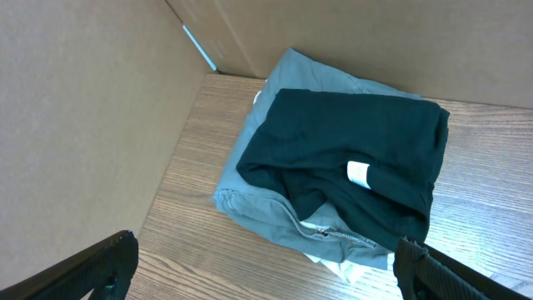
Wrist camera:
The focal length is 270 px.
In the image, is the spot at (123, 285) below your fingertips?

Yes.

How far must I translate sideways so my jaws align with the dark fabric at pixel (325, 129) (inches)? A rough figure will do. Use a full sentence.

Laterally, the dark fabric at pixel (325, 129) lies away from the gripper tips by 3 in right.

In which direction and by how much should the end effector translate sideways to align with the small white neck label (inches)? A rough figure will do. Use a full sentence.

Seen from the wrist camera, the small white neck label is offset from the fingertips by 4 in right.

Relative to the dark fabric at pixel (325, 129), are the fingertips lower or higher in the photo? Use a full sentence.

In the photo, the fingertips appear lower than the dark fabric at pixel (325, 129).

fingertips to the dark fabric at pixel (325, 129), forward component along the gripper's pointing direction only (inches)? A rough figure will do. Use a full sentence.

For the fingertips to be even with the dark fabric at pixel (325, 129), the arm must advance 10 in.

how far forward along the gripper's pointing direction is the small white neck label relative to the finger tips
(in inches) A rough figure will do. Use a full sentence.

Along the gripper's pointing direction, the small white neck label lies ahead of the fingertips by 8 in.

